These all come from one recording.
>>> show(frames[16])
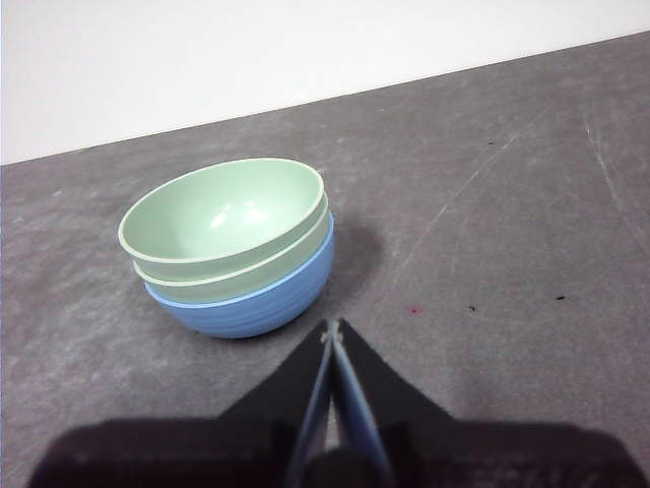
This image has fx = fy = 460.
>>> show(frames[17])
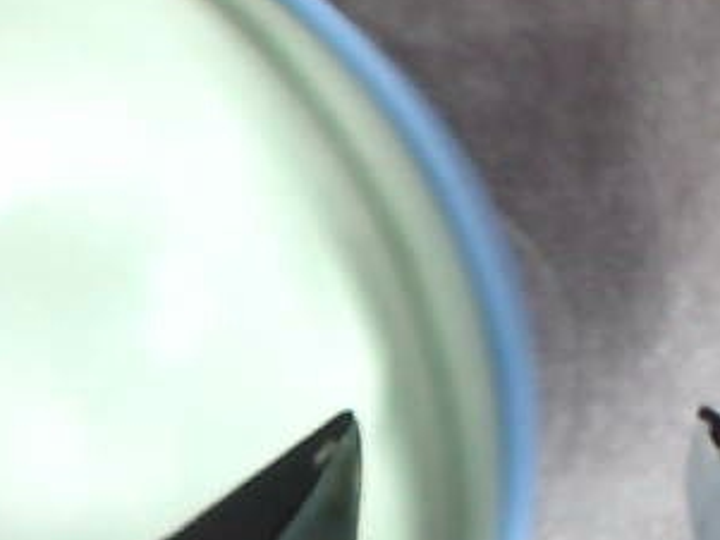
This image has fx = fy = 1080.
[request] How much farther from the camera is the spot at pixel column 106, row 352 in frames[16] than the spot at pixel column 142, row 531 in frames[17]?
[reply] 0.161 metres
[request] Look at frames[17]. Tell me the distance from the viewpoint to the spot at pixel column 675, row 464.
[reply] 0.172 metres
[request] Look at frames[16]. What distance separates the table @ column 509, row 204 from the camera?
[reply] 0.383 metres
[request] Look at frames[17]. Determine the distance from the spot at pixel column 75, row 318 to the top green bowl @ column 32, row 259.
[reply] 0.012 metres
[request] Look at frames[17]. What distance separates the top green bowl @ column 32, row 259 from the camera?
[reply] 0.181 metres
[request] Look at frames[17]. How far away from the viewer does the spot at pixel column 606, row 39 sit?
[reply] 0.166 metres
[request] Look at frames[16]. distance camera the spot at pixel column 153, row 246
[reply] 0.322 metres
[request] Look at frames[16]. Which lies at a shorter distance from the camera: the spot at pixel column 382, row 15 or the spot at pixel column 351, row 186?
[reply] the spot at pixel column 351, row 186
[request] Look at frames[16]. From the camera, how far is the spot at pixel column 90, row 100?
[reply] 0.796 metres
